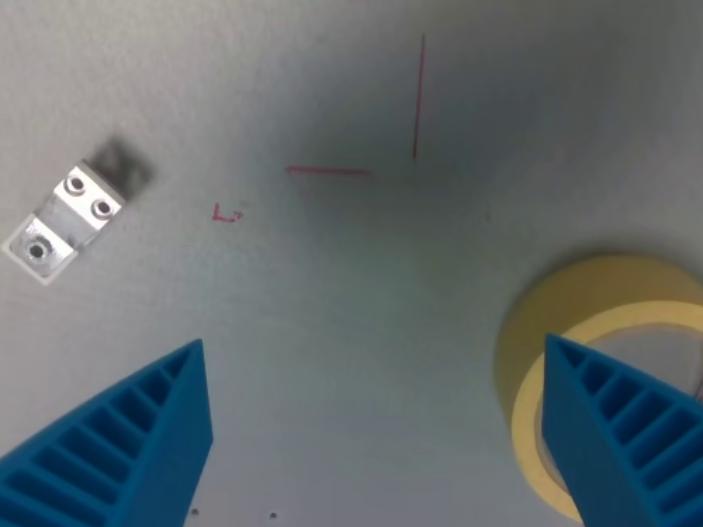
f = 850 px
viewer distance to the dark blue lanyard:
not in the image
